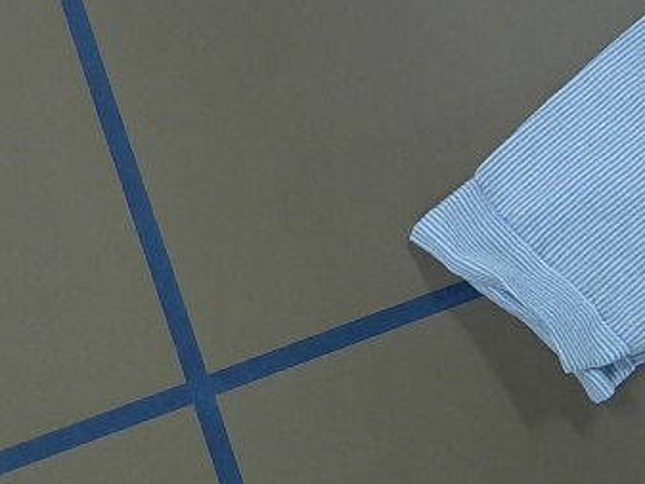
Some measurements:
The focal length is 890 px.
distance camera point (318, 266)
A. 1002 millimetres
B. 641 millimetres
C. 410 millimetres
C
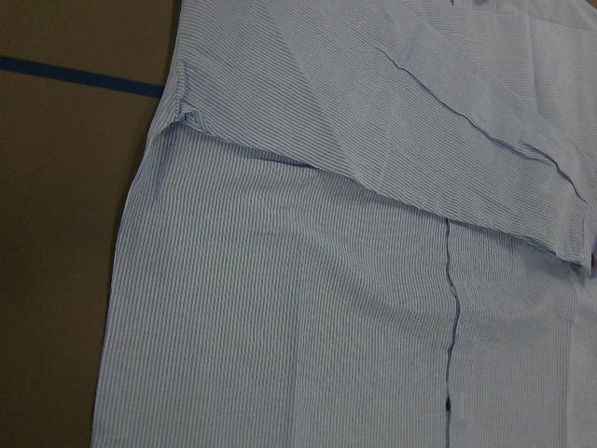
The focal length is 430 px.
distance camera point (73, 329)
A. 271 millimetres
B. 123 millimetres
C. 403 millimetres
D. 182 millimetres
A
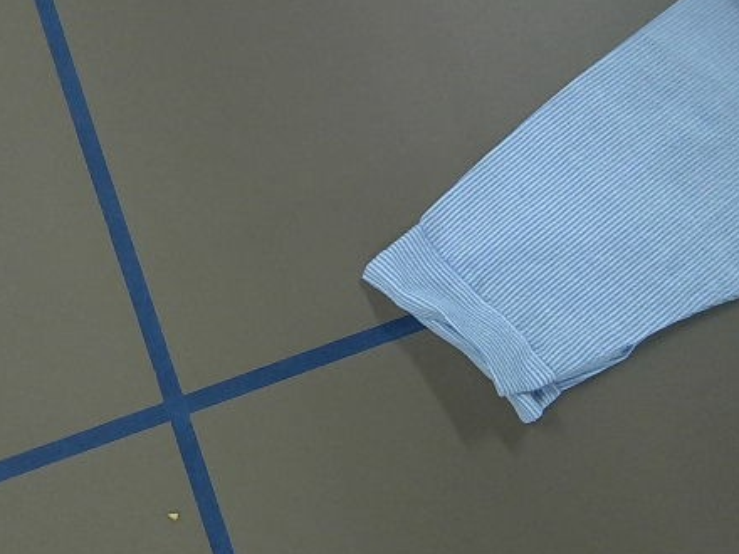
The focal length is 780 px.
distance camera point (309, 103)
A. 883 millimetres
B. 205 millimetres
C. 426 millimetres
C
